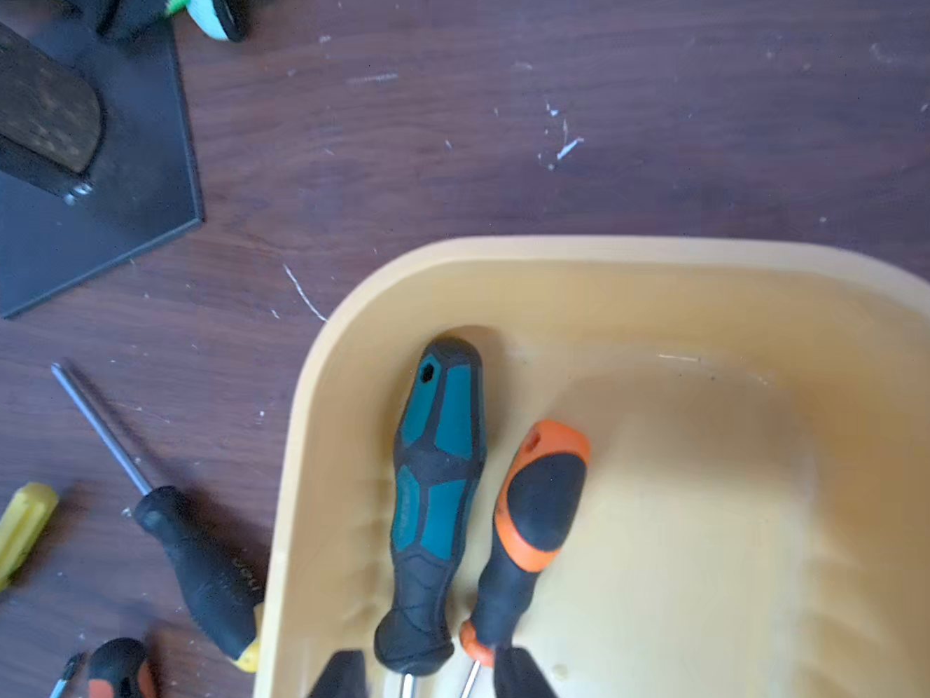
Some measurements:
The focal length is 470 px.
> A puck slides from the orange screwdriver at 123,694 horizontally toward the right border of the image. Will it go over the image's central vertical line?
yes
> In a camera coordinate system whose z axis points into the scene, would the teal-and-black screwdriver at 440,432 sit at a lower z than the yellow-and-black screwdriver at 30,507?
yes
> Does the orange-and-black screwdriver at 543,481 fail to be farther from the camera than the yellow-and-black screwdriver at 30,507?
yes
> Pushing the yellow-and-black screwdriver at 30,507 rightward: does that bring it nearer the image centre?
yes
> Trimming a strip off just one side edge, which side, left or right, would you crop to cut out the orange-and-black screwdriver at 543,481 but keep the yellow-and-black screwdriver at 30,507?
right
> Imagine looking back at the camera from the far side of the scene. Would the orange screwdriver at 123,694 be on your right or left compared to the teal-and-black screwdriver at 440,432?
right
